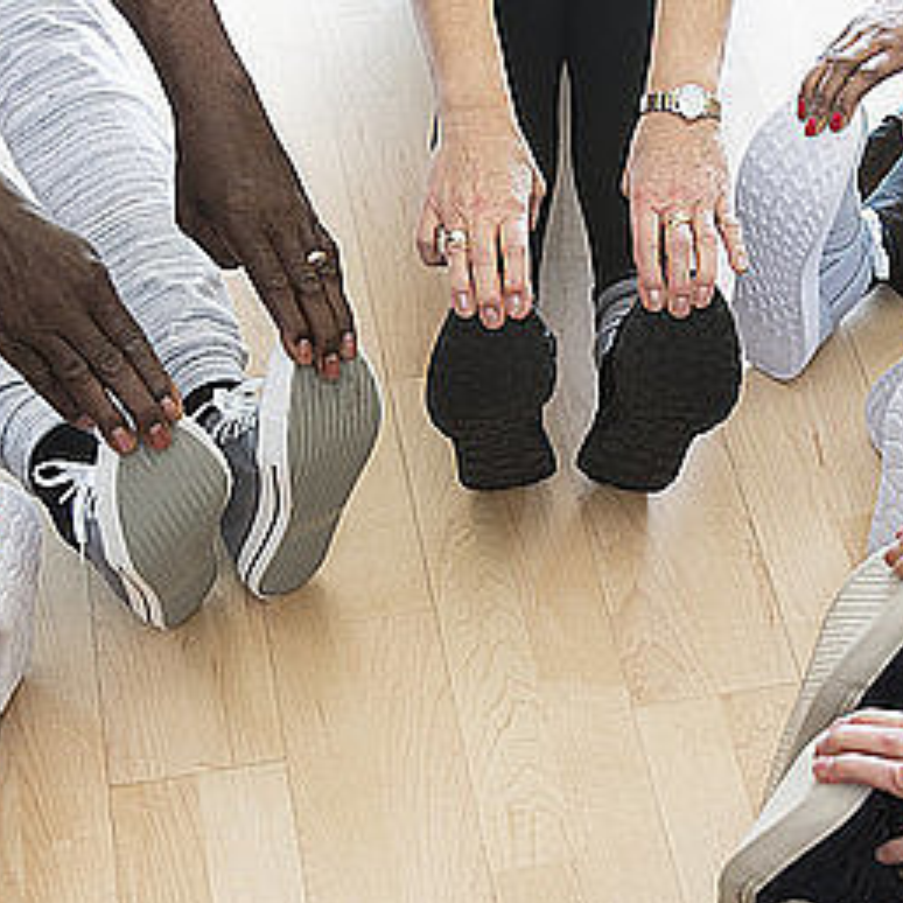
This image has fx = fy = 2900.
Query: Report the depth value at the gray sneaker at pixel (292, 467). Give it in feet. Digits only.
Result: 7.2
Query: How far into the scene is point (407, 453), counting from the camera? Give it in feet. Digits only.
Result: 8.0
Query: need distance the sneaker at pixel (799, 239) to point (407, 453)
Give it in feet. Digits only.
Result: 1.2
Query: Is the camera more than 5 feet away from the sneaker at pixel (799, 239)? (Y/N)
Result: Y
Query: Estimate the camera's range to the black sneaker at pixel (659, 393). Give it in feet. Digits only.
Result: 7.3
